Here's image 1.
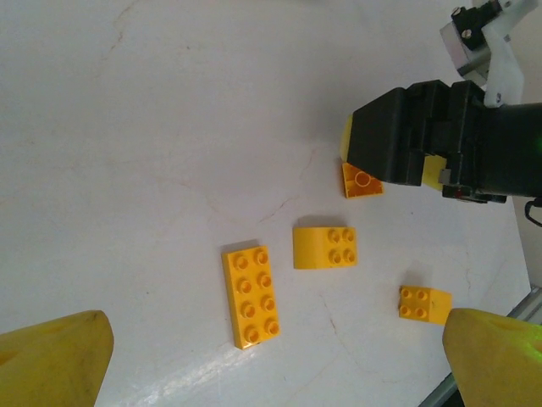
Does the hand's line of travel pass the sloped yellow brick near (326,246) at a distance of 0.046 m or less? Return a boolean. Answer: False
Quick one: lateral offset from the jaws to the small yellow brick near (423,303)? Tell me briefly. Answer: 0.141 m right or so.
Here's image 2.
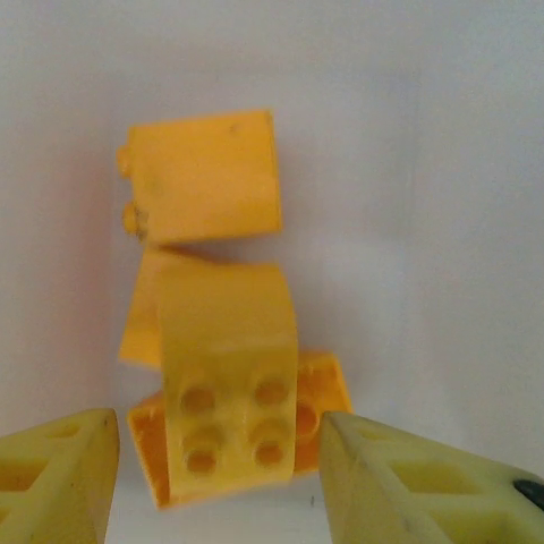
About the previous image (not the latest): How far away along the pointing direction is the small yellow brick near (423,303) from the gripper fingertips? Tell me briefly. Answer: 0.172 m.
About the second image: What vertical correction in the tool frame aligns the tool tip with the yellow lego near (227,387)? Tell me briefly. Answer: You need 0.004 m up.
